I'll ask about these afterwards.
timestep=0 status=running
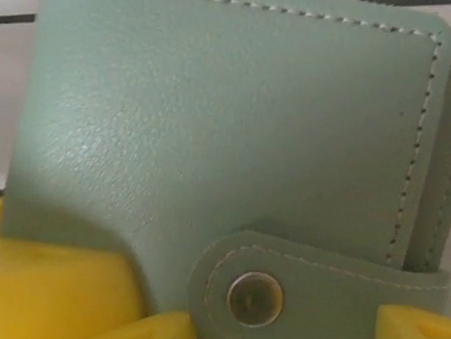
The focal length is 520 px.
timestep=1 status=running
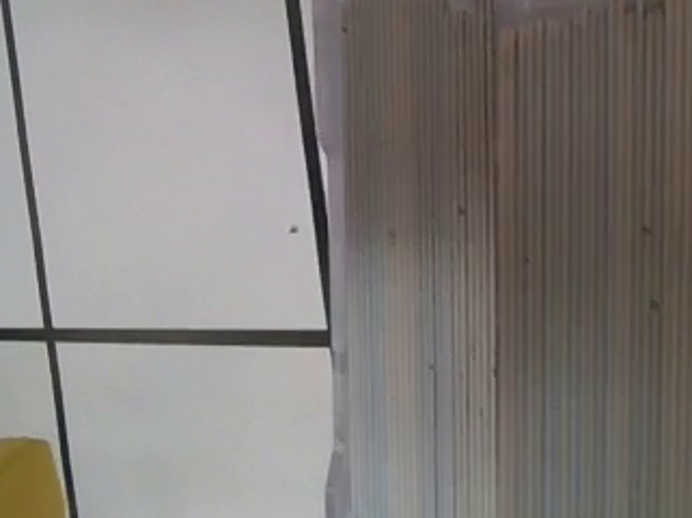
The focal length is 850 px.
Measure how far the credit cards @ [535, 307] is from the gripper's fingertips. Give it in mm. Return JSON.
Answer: {"value_mm": 26}
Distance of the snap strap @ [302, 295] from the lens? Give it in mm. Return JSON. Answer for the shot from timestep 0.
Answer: {"value_mm": 87}
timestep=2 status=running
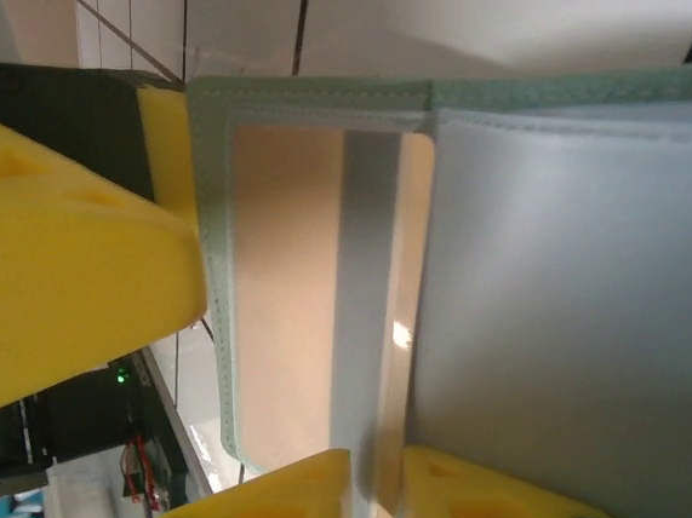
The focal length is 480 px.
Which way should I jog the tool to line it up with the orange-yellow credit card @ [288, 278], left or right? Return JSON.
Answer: {"value": "left"}
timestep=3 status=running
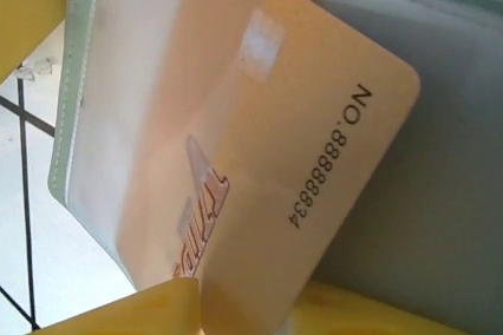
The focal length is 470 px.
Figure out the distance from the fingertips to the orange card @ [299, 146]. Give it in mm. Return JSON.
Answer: {"value_mm": 41}
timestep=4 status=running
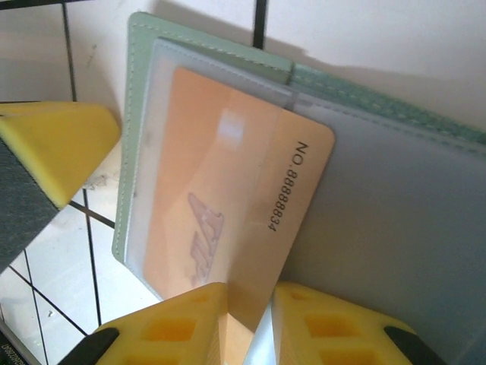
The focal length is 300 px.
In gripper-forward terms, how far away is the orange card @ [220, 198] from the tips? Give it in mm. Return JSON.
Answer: {"value_mm": 9}
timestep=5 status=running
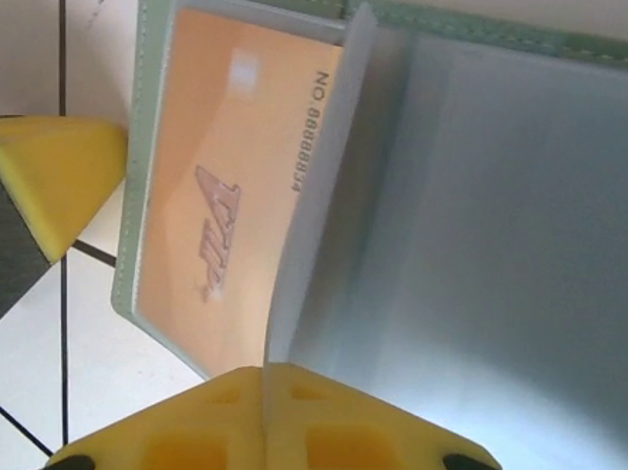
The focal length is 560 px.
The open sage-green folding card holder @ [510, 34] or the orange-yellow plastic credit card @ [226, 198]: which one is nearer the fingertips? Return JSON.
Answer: {"value": "orange-yellow plastic credit card"}
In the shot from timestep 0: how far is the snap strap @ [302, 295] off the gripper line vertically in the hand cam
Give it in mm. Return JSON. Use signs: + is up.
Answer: {"up_mm": 11}
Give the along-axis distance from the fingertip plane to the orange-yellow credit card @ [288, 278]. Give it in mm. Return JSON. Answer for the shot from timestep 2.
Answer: {"value_mm": 23}
